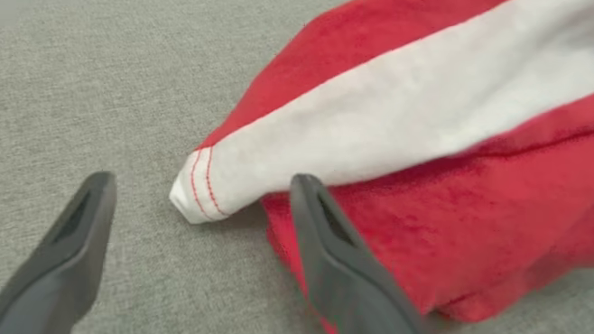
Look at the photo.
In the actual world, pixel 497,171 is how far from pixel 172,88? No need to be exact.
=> 14 centimeters
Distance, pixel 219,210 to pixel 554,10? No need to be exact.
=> 10 centimeters
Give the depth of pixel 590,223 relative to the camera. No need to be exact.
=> 13 centimeters
